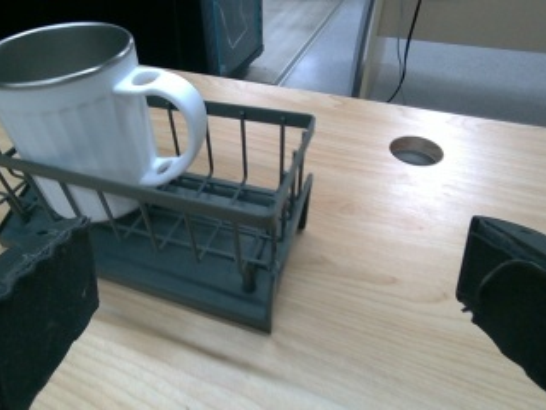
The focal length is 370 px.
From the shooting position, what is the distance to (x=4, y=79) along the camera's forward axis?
19.6cm

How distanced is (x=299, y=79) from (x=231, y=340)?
5.981ft

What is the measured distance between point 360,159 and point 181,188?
18.0 centimetres

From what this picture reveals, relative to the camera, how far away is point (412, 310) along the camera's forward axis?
0.249 metres

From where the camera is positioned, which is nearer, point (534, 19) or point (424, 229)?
point (424, 229)

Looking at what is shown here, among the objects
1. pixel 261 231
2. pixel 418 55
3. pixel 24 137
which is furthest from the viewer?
pixel 418 55

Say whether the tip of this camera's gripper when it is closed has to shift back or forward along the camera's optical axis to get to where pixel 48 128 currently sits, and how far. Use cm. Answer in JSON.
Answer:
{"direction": "forward", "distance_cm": 6.8}

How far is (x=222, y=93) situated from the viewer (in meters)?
0.465

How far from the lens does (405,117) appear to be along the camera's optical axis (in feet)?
1.380

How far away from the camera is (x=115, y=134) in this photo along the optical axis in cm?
19.8

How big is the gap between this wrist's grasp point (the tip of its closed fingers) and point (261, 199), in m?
0.154

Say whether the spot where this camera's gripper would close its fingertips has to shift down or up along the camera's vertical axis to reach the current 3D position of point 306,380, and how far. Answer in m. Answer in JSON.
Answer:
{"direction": "down", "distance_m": 0.094}

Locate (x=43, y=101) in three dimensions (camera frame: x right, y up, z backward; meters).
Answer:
(-0.110, 0.050, -0.170)

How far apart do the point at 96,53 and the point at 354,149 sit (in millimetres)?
248

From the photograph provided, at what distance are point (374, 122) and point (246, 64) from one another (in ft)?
5.302

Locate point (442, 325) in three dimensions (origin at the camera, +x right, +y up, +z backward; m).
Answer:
(0.106, -0.076, -0.241)

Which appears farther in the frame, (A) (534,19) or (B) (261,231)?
(A) (534,19)

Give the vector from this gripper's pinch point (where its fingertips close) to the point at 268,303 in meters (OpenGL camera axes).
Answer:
(-0.003, -0.051, -0.106)

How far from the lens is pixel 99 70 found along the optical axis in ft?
0.575

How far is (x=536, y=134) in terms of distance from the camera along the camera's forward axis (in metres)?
0.394

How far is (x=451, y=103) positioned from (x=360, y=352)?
71.84 inches

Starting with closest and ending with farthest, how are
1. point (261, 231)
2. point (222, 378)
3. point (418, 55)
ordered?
point (222, 378) → point (261, 231) → point (418, 55)

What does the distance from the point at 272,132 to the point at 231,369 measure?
0.836 ft

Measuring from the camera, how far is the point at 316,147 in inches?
14.95

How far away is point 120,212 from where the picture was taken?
0.776 feet

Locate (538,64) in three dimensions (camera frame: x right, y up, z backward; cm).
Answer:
(140.6, 75.0, -207.2)

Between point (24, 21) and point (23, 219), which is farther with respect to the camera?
point (24, 21)
